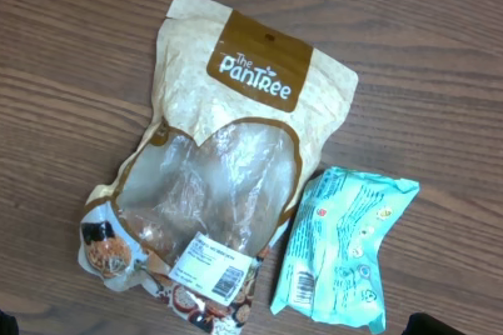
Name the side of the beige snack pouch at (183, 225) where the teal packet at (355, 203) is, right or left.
right
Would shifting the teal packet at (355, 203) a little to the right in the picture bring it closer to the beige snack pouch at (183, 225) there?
no
